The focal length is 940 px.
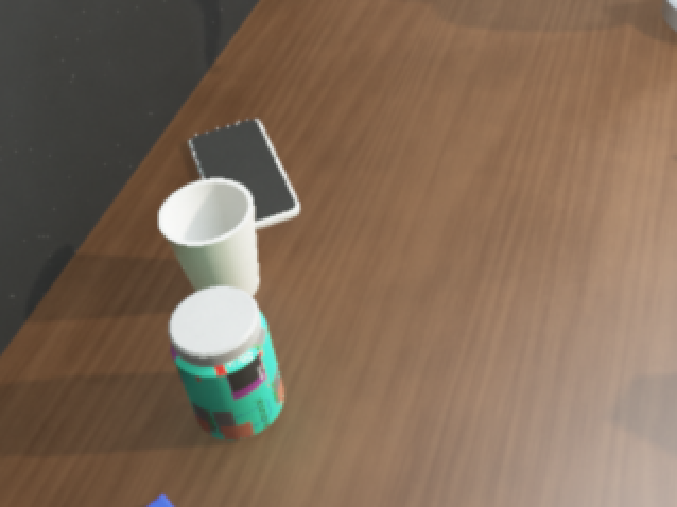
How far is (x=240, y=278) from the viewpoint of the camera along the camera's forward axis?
791mm

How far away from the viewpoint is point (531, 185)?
0.869 metres

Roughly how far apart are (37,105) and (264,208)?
216mm

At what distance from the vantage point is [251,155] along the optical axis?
0.936m

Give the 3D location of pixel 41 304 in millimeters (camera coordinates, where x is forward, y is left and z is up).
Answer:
(845, 253, -42)

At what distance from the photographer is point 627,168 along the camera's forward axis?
0.869 metres

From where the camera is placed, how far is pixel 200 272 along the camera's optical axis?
0.773m

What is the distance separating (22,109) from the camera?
30.53 inches

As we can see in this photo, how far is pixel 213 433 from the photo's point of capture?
2.356 feet

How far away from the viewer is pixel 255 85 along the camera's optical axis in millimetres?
1031

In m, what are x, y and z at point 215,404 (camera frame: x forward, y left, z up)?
(0.685, 0.085, -0.104)
